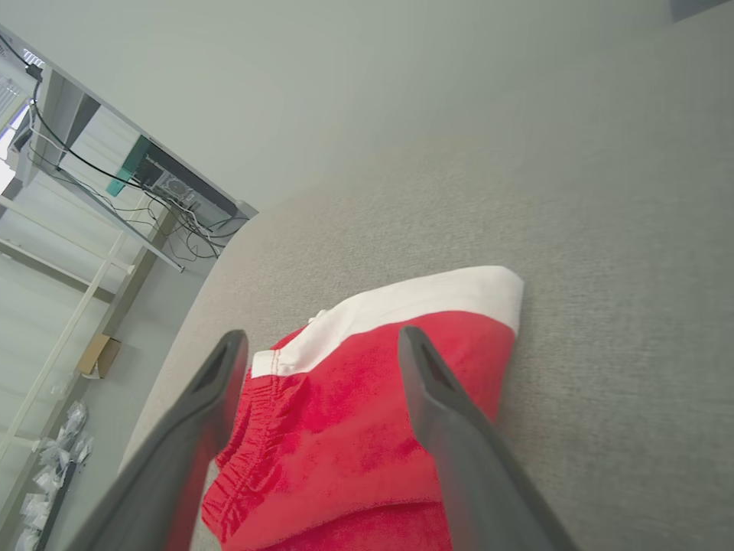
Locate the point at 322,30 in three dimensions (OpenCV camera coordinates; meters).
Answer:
(-0.070, -0.373, 0.596)

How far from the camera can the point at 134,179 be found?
128.4 cm

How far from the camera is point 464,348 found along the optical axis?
6.03 inches

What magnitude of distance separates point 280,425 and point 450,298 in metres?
0.106

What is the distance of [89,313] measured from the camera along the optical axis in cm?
201.8

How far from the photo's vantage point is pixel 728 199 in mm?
156

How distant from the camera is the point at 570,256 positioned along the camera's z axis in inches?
7.46

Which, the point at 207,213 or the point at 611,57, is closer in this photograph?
the point at 611,57

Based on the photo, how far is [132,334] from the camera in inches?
77.59

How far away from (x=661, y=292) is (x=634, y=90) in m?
0.135

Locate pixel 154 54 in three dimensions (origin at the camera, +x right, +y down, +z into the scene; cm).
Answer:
(-41.8, -43.7, 72.0)

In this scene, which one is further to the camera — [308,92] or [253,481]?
[308,92]

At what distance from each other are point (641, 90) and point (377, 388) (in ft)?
0.698

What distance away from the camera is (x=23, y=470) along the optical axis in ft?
5.604

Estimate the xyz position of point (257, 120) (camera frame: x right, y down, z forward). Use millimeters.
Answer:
(-231, -326, 794)

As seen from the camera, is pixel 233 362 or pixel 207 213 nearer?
pixel 233 362

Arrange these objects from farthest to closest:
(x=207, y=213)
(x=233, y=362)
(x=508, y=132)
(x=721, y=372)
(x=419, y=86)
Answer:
(x=207, y=213), (x=419, y=86), (x=508, y=132), (x=721, y=372), (x=233, y=362)

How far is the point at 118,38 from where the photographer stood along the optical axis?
70.6 cm

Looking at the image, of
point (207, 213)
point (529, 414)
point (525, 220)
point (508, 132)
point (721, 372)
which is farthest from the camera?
point (207, 213)

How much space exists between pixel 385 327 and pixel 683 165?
146 mm

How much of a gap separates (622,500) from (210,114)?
3.026ft

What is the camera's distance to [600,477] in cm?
13.2

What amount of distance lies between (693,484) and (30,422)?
265.9 centimetres
